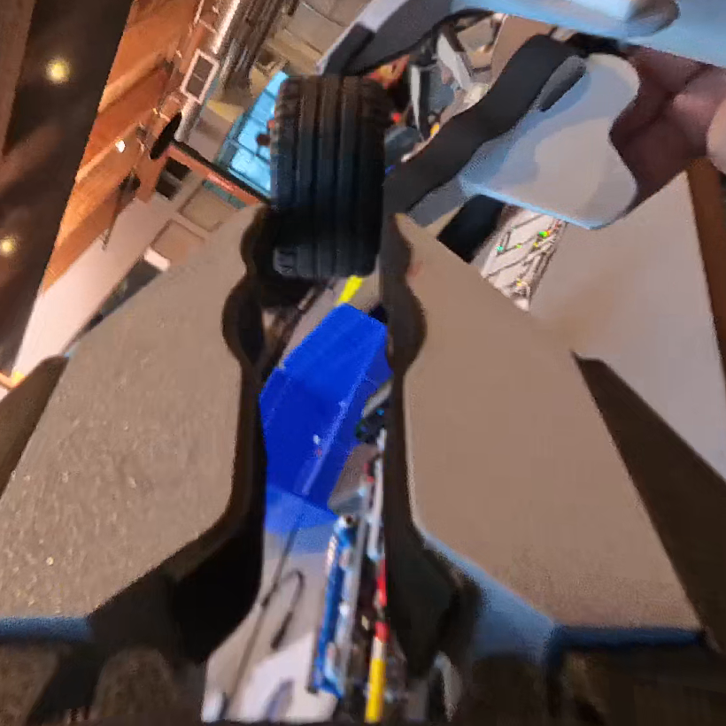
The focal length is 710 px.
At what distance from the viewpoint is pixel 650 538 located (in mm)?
75

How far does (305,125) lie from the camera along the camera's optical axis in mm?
132

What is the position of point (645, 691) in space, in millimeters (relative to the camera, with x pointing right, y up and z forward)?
(23, -26, 64)

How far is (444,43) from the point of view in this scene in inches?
33.38

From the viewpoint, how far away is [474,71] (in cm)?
83.4

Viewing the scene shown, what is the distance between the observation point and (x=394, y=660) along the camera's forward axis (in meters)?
0.343

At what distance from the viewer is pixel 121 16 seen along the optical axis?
4.328 metres

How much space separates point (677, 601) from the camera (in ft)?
0.230

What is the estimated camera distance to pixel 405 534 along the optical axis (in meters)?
0.075

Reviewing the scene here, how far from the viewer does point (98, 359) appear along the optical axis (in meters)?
0.092
